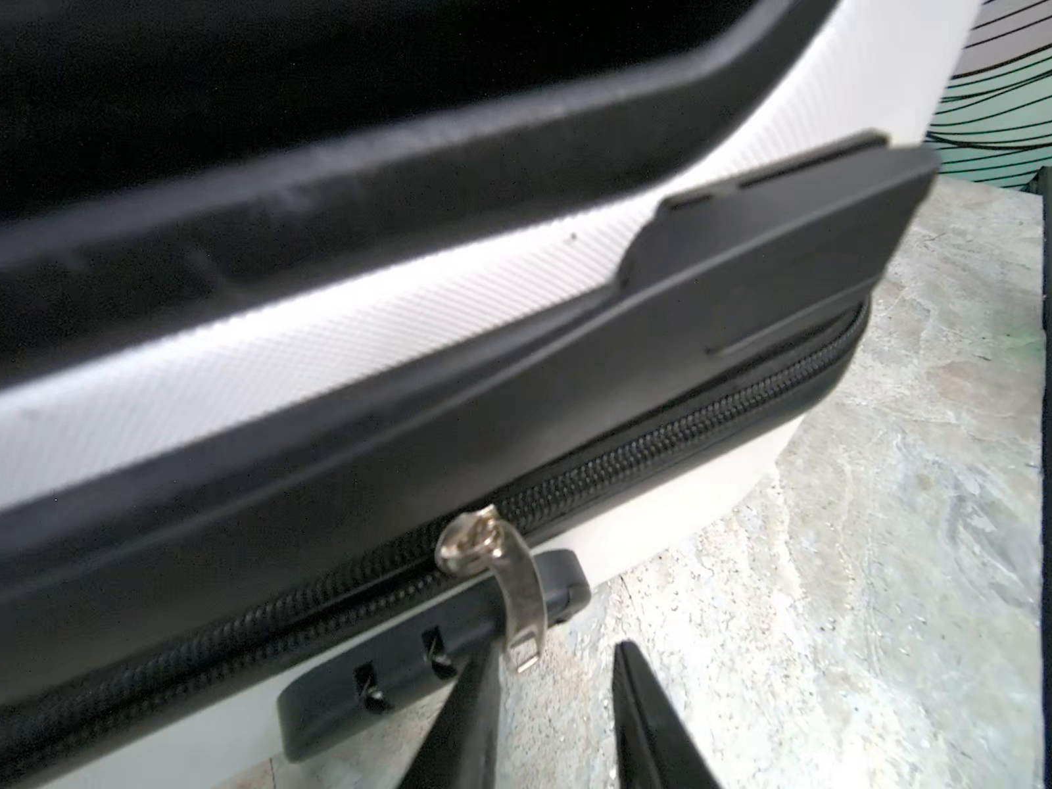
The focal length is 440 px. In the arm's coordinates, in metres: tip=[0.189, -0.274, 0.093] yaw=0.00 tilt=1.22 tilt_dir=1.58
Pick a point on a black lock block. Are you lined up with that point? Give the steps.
Black lock block: at (438, 655)
Going straight down, the gripper lands at: (564, 724)
Gap right in the image: about -0.027 m
Gap up in the image: about 0.000 m
Image right, in the arm's axes = (cos(yaw), sin(yaw)) = (cos(0.00), sin(0.00)) = (1.000, 0.000)
Image up, in the arm's axes = (-sin(yaw), cos(yaw)) = (0.000, 1.000)
Move = gap right * image right + gap up * image up = -0.027 * (1.000, 0.000) + 0.000 * (0.000, 1.000) = (-0.027, 0.000) m
New position = tip + move = (0.189, -0.274) + (-0.027, 0.000) = (0.162, -0.274) m
Distance to move = sqrt((-0.027)^2 + 0.000^2) = 0.027 m
Lined up (within 0.02 m)? 0.027 >= 0.02, so no
